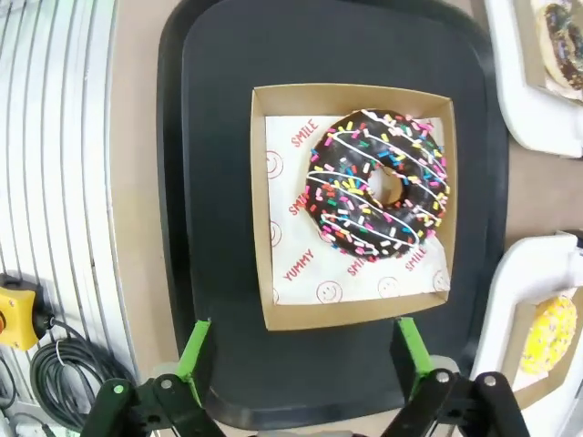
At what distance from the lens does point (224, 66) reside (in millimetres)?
184

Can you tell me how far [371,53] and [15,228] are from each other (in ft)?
1.44

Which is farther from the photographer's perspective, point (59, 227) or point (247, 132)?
point (59, 227)

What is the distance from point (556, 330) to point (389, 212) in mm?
208

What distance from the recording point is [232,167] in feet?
0.64

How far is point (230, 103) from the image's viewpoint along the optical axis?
0.19m

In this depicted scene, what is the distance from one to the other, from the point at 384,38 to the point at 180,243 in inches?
7.28

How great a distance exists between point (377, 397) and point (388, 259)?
108 millimetres

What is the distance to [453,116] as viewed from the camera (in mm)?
187

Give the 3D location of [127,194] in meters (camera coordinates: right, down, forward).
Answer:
(-0.103, -0.022, 0.198)

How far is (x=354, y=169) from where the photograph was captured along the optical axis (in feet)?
0.58

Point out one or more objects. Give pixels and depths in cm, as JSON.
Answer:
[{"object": "donut", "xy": [378, 184], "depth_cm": 19.9}]

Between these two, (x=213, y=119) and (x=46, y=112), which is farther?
(x=46, y=112)

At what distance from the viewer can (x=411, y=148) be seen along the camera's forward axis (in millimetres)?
175

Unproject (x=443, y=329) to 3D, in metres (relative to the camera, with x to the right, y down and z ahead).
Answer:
(0.113, 0.072, 0.215)

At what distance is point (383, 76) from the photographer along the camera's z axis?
18.6 cm

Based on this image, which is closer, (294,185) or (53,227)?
(294,185)

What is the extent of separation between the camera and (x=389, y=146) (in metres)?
0.17
